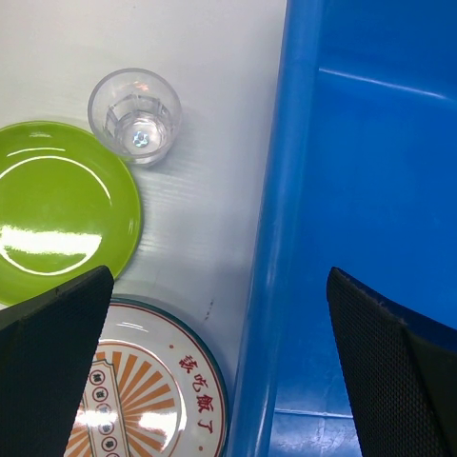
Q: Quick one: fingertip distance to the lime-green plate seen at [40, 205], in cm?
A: about 22.3 cm
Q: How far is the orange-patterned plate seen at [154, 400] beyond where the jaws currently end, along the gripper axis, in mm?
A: about 8 mm
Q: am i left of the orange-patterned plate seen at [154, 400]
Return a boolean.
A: false
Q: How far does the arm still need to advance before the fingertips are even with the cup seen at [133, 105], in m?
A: about 0.186 m
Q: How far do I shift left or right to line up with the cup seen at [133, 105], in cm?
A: left: 7.5 cm
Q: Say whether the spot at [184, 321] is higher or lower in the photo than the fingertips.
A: lower
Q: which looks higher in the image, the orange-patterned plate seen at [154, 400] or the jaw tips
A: the jaw tips
